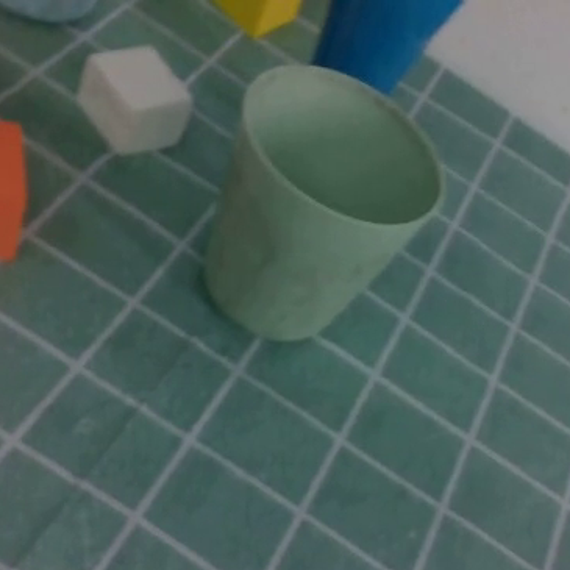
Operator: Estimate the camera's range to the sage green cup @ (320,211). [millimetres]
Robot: about 319 mm
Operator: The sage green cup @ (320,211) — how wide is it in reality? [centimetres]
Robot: about 10 cm
